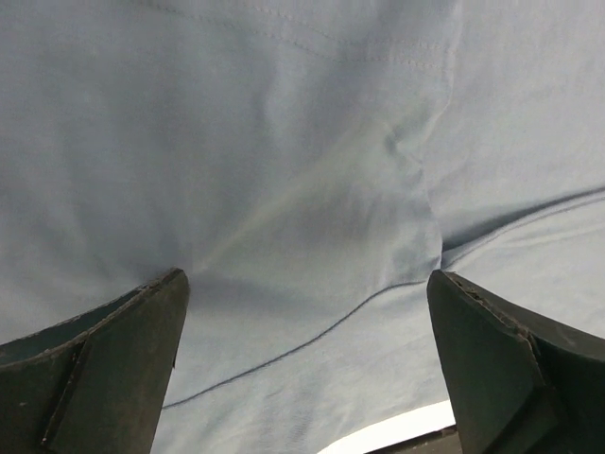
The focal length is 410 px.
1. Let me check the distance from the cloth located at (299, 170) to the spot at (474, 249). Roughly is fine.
About 11 cm.
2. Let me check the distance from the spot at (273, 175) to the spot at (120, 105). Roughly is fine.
About 6 cm.
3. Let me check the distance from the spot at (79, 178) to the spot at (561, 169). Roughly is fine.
About 22 cm.
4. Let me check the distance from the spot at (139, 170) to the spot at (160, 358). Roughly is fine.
About 6 cm.
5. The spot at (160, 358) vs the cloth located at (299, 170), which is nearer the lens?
The spot at (160, 358), I think.
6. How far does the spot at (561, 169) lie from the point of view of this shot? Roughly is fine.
Somewhere near 21 cm.
